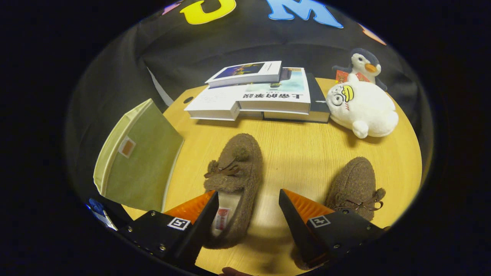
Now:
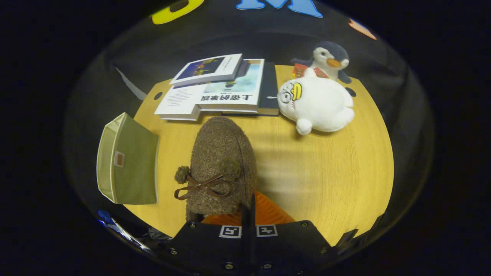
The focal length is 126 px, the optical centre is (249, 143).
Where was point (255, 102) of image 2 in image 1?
[308, 101]
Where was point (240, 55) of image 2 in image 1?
[280, 62]
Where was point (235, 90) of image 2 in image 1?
[283, 90]
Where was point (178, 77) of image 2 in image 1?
[215, 77]
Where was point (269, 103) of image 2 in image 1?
[318, 107]
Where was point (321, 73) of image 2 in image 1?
[363, 78]
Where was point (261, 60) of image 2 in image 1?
[301, 69]
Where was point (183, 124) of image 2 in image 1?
[216, 126]
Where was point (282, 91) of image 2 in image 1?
[332, 94]
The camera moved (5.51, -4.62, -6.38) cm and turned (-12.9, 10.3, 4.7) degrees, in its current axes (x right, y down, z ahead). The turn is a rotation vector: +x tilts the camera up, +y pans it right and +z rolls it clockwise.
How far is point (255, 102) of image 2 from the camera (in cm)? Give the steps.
Same point in image 1: (308, 101)
Lens distortion: too large to triangulate
Estimated depth ≈ 27.1 cm
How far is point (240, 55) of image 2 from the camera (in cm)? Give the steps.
Same point in image 1: (280, 62)
Lens distortion: too large to triangulate
Estimated depth ≈ 33.2 cm
